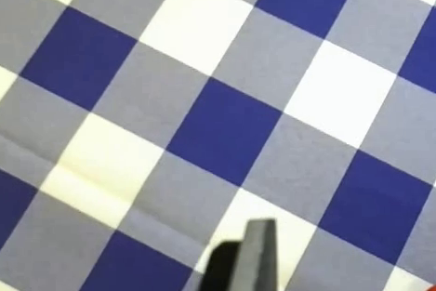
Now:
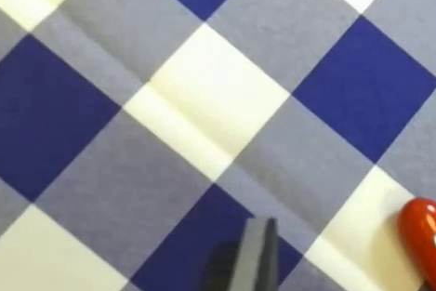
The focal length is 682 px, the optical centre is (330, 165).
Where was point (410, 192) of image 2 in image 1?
[427, 282]
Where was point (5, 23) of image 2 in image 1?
[97, 227]
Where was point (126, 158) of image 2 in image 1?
out of view
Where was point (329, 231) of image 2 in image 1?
out of view
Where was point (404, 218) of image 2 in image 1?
out of view
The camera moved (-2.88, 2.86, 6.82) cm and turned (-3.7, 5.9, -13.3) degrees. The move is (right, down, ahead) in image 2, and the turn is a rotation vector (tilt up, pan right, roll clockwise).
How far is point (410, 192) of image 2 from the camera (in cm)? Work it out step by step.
Match in image 1: (427, 282)
Lens distortion: small
Without the rotation = (427, 282) rotated by (3.7, -5.9, 13.3) degrees = (332, 248)
Disparity in x = 332 - 410 = -78 px
Pixels from centre = 332 - 330 = 2 px
Depth = (focal length * move right - pixels from centre * move ahead) / disparity = (682 * (-2.88) - 2 * 6.82) / (-78) = (-1964.16 - 13.64) / (-78) = -1977.8 / (-78) = 25.4 cm
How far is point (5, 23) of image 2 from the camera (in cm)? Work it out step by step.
Match in image 1: (97, 227)
Lens distortion: small
Without the rotation = (97, 227) rotated by (3.7, -5.9, 13.3) degrees = (13, 119)
Disparity in y = 119 - 23 = 96 px
Pixels from centre = 119 - 165 = -46 px
Depth = (focal length * move down - pixels from centre * move ahead) / disparity = (682 * 2.86 - (-46) * 6.82) / 96 = (1950.52 - (-313.72)) / 96 = 2264.24 / 96 = 23.6 cm
